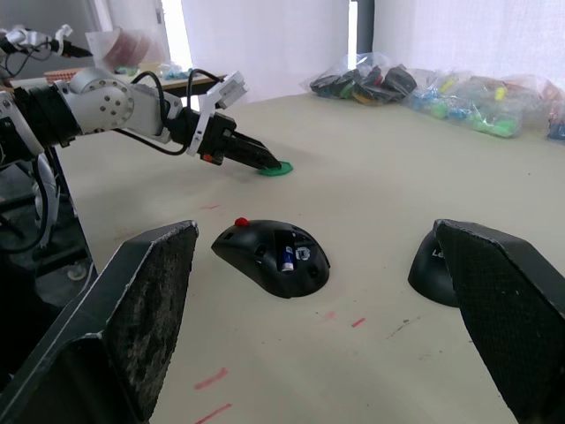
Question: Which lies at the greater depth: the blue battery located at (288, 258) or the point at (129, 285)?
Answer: the blue battery located at (288, 258)

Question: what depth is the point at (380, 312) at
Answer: about 23.4 centimetres

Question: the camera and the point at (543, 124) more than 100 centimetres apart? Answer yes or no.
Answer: no

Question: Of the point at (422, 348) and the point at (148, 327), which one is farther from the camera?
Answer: the point at (422, 348)

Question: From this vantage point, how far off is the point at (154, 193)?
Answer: about 41.1 centimetres

